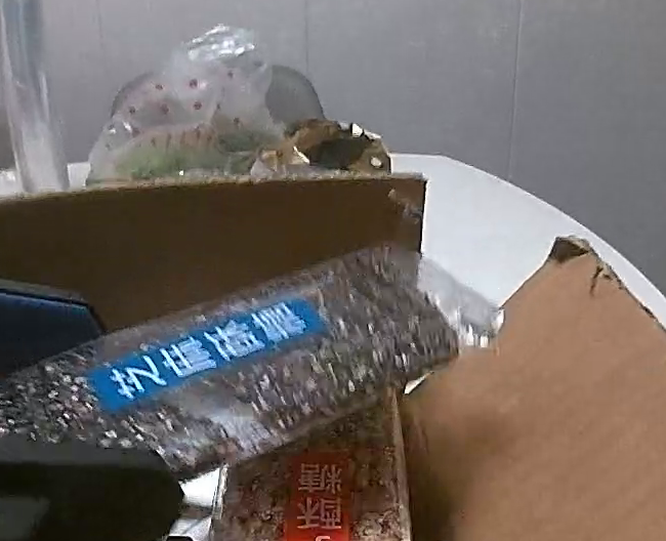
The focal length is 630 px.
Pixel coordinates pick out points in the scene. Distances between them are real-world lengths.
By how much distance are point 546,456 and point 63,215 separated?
133 millimetres

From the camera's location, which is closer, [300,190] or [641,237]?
[300,190]

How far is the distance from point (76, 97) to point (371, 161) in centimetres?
79.6

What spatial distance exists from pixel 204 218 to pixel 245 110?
47.7 centimetres

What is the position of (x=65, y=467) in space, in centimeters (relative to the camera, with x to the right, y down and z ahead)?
(-3.4, 2.4, 7.2)

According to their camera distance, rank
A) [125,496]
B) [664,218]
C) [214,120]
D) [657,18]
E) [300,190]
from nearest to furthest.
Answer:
[125,496], [300,190], [214,120], [657,18], [664,218]

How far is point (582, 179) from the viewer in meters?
1.281

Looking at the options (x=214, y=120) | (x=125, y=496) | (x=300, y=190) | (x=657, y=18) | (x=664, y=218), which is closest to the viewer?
(x=125, y=496)

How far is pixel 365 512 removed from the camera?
0.121 metres

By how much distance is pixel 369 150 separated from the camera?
68.4 centimetres

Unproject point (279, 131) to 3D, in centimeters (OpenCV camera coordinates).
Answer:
(-5.6, -15.0, 66.6)

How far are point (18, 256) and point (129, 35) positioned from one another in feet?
3.704

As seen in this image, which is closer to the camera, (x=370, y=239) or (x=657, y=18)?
(x=370, y=239)

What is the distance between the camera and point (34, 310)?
0.112m

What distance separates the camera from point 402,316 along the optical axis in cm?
12.7

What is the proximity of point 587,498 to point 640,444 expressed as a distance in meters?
0.015

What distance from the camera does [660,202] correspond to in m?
1.294

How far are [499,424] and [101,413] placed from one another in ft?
0.304

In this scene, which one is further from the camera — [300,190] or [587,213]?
[587,213]

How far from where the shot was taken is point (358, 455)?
0.134m

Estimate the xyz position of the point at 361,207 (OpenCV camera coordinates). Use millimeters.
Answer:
(7, -16, 162)

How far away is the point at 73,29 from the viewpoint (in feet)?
3.692

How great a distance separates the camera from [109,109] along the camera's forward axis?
1204 millimetres
